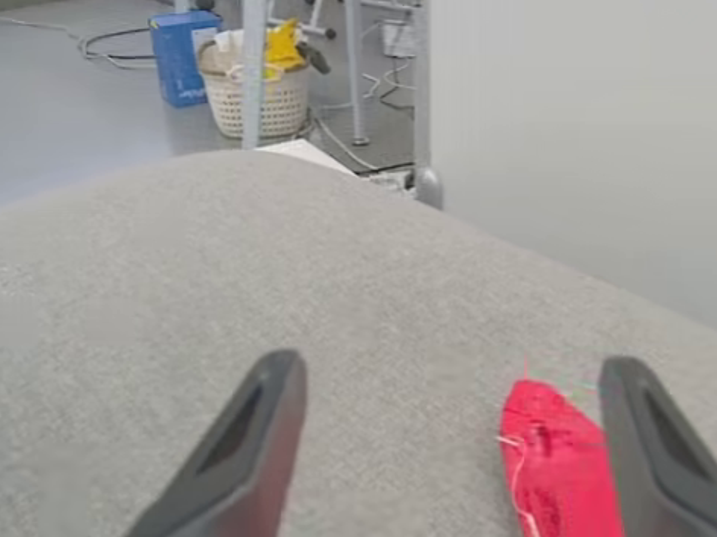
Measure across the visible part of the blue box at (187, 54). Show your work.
Real size ≈ 21.1 cm
Opposite edges: (185, 13), (191, 105)
Apparent size = √((191 - 185)² + (105 - 13)²) = 92 px
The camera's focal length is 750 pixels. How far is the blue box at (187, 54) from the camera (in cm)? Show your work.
Depth = focal length × real size / apparent size = 750 × 21.1 / 92 = 172.0 cm
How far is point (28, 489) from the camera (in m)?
0.298
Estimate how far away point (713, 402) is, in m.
0.340
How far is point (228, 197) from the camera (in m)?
0.537
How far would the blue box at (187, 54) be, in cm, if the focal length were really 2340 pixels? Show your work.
Depth = focal length × real size / apparent size = 2340 × 21.1 / 92 = 536.7 cm
